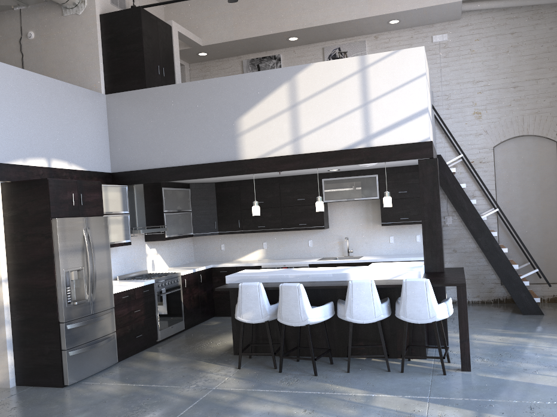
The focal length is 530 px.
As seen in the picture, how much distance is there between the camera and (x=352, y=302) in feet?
17.5

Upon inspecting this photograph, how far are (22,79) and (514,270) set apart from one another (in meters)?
6.84

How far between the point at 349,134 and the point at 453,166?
2981mm

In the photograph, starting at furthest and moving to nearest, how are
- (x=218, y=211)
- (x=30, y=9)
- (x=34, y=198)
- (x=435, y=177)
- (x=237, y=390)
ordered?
(x=218, y=211) > (x=30, y=9) > (x=435, y=177) > (x=34, y=198) > (x=237, y=390)

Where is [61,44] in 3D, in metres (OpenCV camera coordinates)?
(-3.12, -2.35, 7.73)

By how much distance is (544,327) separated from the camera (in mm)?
6668

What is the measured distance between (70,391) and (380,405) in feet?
10.2

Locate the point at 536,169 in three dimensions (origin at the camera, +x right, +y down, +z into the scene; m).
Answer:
(4.07, -0.61, 8.33)

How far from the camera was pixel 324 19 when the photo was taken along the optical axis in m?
8.47

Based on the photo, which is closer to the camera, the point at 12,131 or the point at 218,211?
the point at 12,131

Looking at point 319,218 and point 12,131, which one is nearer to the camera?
point 12,131

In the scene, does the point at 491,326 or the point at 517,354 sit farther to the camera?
the point at 491,326

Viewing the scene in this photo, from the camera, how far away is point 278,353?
616 centimetres

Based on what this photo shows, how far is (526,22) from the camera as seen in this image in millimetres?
8308

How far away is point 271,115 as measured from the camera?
6.77 metres

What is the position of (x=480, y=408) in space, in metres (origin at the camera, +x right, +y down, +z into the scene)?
(1.62, 1.61, 4.19)

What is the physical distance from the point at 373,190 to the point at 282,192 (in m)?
1.52

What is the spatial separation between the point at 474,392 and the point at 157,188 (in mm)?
5409

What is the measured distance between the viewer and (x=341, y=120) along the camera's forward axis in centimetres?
649

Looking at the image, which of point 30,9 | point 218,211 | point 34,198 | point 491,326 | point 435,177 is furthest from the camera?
point 218,211

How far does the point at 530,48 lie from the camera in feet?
27.2

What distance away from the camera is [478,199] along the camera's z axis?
28.0 feet

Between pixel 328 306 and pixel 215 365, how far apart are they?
149 cm
